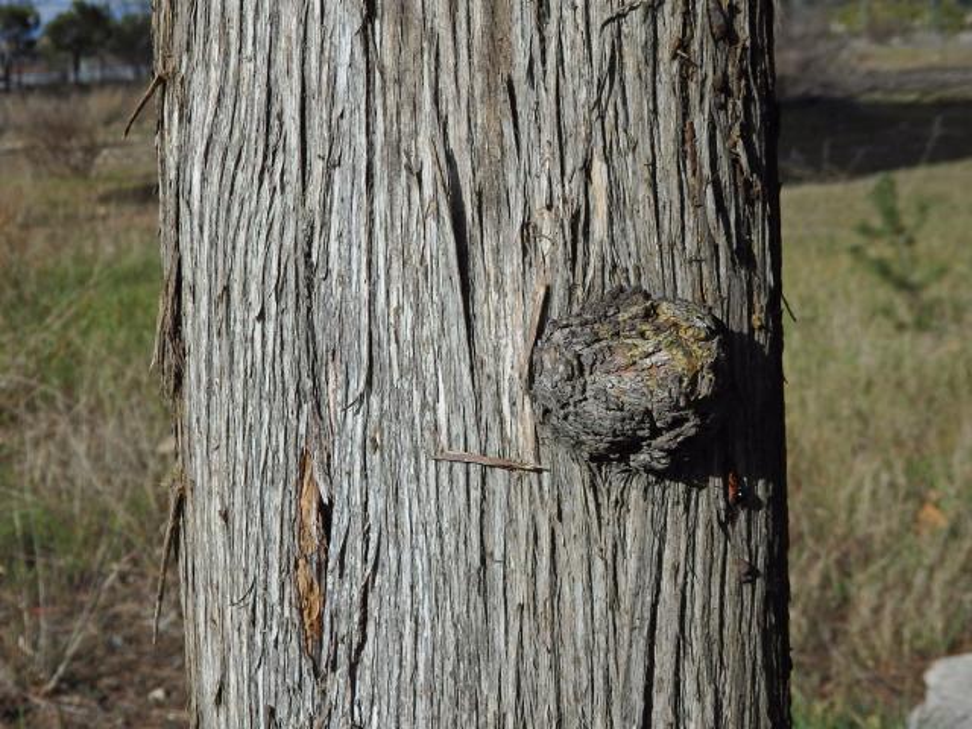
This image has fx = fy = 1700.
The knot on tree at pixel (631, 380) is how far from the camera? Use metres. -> approx. 0.740 m
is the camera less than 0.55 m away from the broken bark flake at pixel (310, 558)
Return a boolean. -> false
